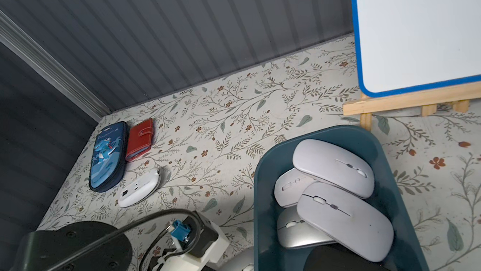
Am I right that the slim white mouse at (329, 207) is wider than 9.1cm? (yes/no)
no
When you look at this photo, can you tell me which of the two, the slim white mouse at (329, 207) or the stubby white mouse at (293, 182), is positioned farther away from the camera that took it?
stubby white mouse
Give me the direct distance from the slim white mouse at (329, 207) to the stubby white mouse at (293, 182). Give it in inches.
3.0
